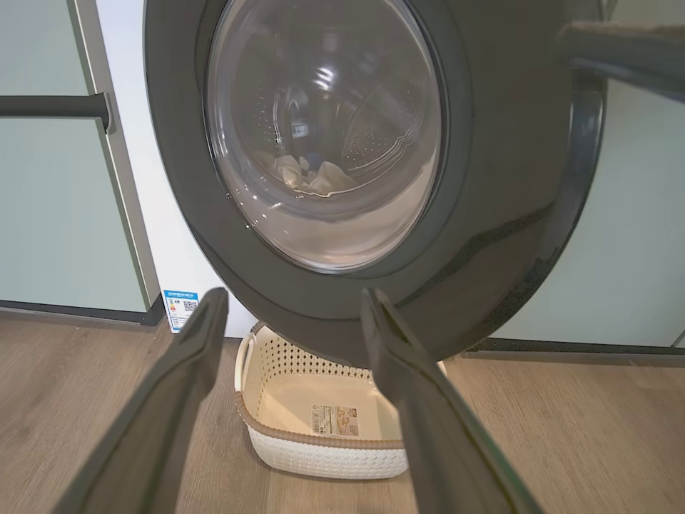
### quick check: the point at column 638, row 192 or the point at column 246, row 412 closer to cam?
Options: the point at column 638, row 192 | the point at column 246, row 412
the point at column 246, row 412

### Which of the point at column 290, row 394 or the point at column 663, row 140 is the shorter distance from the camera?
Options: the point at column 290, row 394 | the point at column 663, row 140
the point at column 663, row 140

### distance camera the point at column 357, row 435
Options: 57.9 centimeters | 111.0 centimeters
57.9 centimeters

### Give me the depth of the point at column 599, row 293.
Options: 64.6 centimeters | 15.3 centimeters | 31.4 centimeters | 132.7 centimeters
64.6 centimeters

